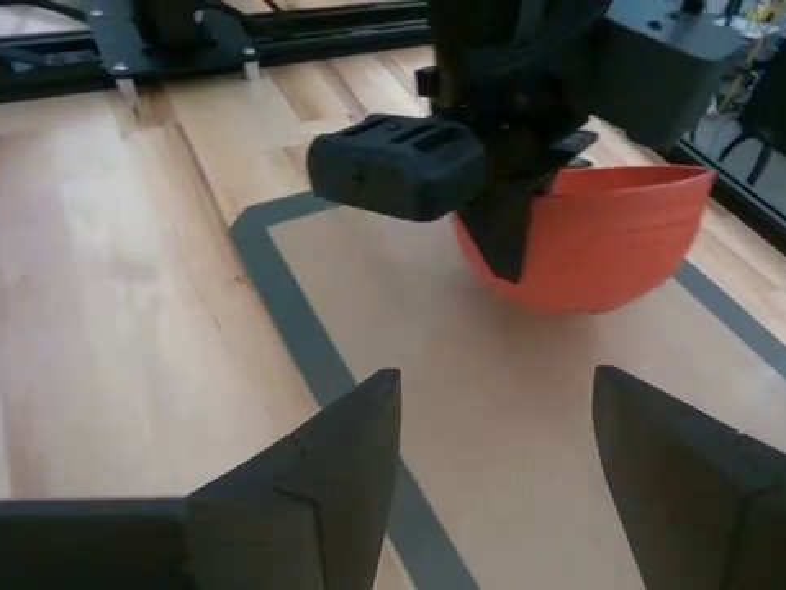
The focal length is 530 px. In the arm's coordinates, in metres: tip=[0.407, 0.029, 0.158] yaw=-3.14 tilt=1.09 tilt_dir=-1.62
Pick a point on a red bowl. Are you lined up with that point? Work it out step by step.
Red bowl: pixel (614, 222)
Spot straight below the gripper: below the picture
Offset right in the picture ≈ 0.071 m
Offset up in the picture ≈ 0.133 m
Picture right, in the arm's axes = (cos(yaw), sin(yaw)) = (cos(-3.14), sin(-3.14)) = (-1.000, -0.002)
Picture up, in the arm's axes = (-sin(yaw), cos(yaw)) = (0.002, -1.000)
Move = offset right × picture right + offset up × picture up = 0.071 × (-1.000, -0.002) + 0.133 × (0.002, -1.000) = (-0.071, -0.133) m
New position = tip + move = (0.407, 0.029) + (-0.071, -0.133) = (0.336, -0.104) m
Distance to move = √((-0.071)² + (-0.133)²) = 0.151 m
Lined up (within 0.02 m)? 0.151 ≥ 0.02, so no
